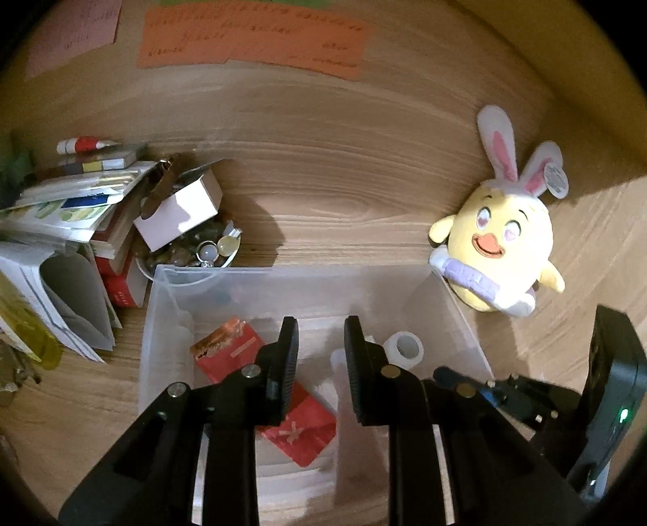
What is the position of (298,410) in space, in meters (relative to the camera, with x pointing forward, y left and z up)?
(0.175, 0.020, -0.121)

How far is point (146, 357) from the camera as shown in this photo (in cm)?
11.2

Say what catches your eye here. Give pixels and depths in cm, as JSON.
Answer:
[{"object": "small white carton", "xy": [182, 211], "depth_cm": 17.3}]

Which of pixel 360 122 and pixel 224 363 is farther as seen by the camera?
pixel 360 122

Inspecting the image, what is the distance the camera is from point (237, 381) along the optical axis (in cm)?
7.3

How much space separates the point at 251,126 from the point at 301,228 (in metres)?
0.143

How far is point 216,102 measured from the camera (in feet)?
0.584

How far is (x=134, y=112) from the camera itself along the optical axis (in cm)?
15.2

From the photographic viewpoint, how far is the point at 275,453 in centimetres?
15.1

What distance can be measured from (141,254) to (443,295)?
0.293 m

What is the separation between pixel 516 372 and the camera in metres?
0.249

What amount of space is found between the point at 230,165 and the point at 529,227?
350 mm

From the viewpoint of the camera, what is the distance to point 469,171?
298 mm

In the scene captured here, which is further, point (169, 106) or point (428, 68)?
point (428, 68)

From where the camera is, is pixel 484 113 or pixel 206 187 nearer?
pixel 206 187

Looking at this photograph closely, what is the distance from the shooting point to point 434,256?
0.331 metres

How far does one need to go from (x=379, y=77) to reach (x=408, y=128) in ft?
0.231

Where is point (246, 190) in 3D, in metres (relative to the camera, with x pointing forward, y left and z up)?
(0.255, 0.084, 0.077)
